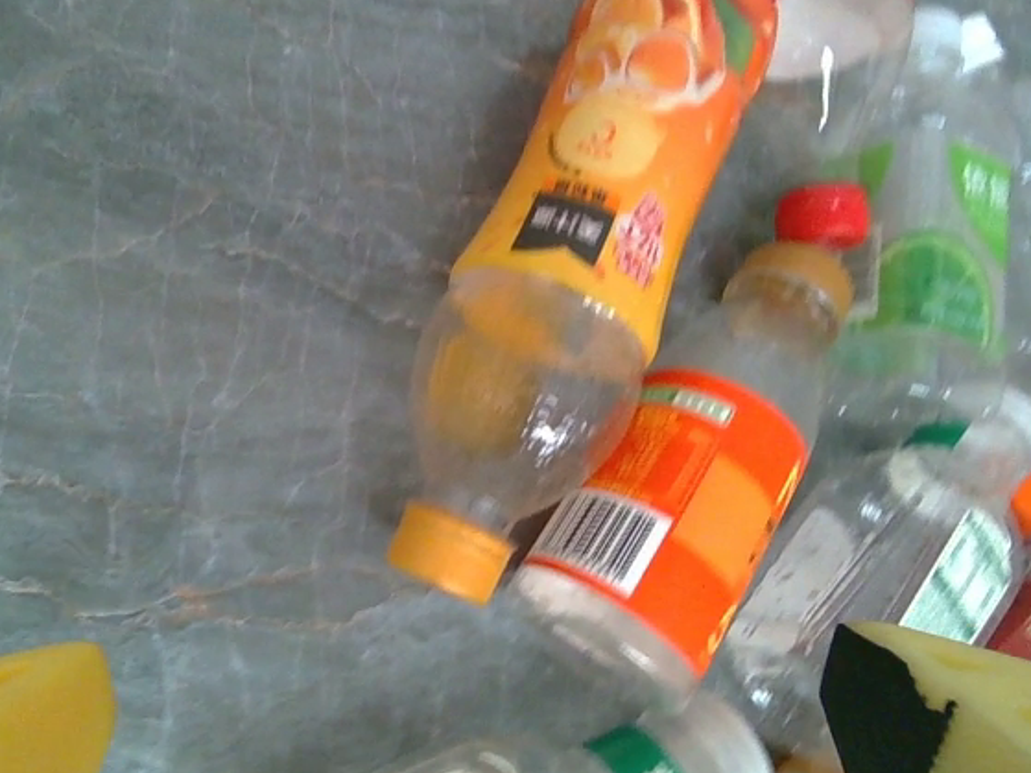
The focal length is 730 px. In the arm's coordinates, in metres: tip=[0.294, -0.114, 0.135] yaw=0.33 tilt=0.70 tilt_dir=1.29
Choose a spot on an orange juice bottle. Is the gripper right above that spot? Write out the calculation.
Orange juice bottle: at (594, 225)
Going straight down, the gripper lands at: (280, 558)
Gap right in the picture: about 0.066 m
Gap up in the picture: about 0.086 m
Picture right, in the arm's axes = (cos(yaw), sin(yaw)) = (cos(0.33), sin(0.33)) = (0.946, 0.324)
Picture up, in the arm's axes = (-sin(yaw), cos(yaw)) = (-0.324, 0.946)
Move = gap right * picture right + gap up * picture up = 0.066 * (0.946, 0.324) + 0.086 * (-0.324, 0.946) = (0.035, 0.103) m
New position = tip + move = (0.294, -0.114) + (0.035, 0.103) = (0.329, -0.011) m
Distance to move = sqrt(0.035^2 + 0.103^2) = 0.109 m
Lined up (within 0.02 m)? 0.109 >= 0.02, so no
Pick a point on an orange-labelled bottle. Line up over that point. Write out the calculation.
Orange-labelled bottle: at (687, 504)
Going straight down, the gripper lands at: (280, 558)
Gap right in the picture: about 0.096 m
Gap up in the picture: about 0.015 m
Picture right, in the arm's axes = (cos(yaw), sin(yaw)) = (cos(0.33), sin(0.33)) = (0.946, 0.324)
Picture up, in the arm's axes = (-sin(yaw), cos(yaw)) = (-0.324, 0.946)
Move = gap right * picture right + gap up * picture up = 0.096 * (0.946, 0.324) + 0.015 * (-0.324, 0.946) = (0.086, 0.045) m
New position = tip + move = (0.294, -0.114) + (0.086, 0.045) = (0.380, -0.069) m
Distance to move = sqrt(0.086^2 + 0.045^2) = 0.097 m
Lined up to begin with (within 0.02 m)? 0.097 >= 0.02, so no
